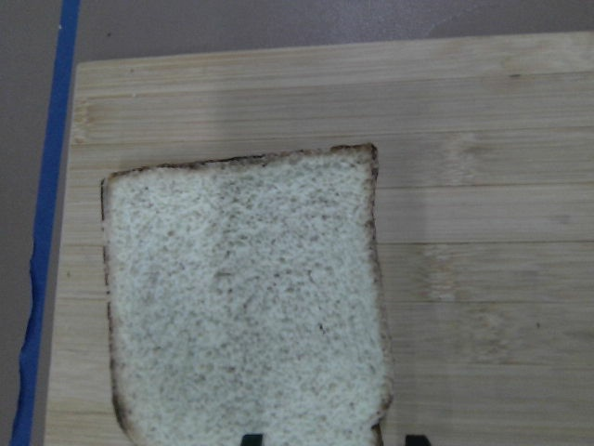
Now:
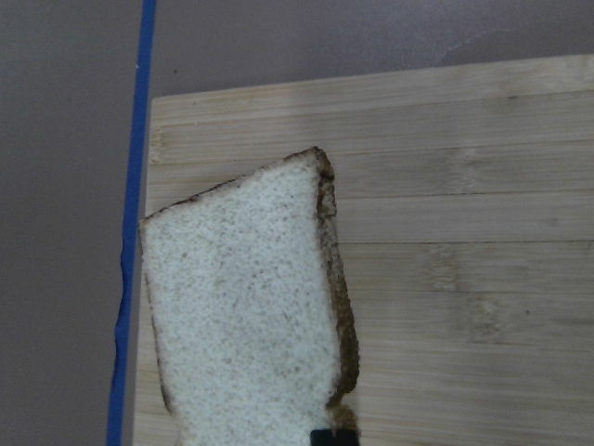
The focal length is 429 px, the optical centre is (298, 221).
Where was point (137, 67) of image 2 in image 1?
[60, 27]
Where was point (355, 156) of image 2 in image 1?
[334, 139]
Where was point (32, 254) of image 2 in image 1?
out of view
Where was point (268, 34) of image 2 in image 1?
out of view
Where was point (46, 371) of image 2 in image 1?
out of view
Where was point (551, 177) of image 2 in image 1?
[561, 167]
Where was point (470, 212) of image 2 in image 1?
[469, 207]
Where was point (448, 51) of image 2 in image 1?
[437, 25]
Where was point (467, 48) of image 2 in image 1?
[458, 23]
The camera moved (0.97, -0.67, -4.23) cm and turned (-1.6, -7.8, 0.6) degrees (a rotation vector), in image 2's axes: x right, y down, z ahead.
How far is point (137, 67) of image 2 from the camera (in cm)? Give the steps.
Match in image 1: (60, 27)
Lens distortion: small
With the camera's turn undone = (60, 27) rotated by (1.6, 7.8, -0.6) degrees = (127, 27)
Parallax in y = 27 − 67 = -40 px
Pixels from centre = 27 − 221 = -194 px
Depth = (focal length × move down − pixels from centre × move ahead) ÷ parallax = (429 × (-0.67) − (-194) × (-4.23)) ÷ (-40) = (-287.43 − 820.62) ÷ (-40) = -1108.05 ÷ (-40) = 27.7 cm
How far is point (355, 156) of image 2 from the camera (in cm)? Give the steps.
Match in image 1: (334, 139)
Lens distortion: small
With the camera's turn undone = (334, 139) rotated by (1.6, 7.8, -0.6) degrees = (393, 124)
Parallax in x = 393 − 355 = 38 px
Pixels from centre = 393 − 298 = 95 px
Depth = (focal length × move right − pixels from centre × move ahead) ÷ parallax = (429 × 0.97 − 95 × (-4.23)) ÷ 38 = (416.13 − (-401.85)) ÷ 38 = 817.98 ÷ 38 = 21.5 cm
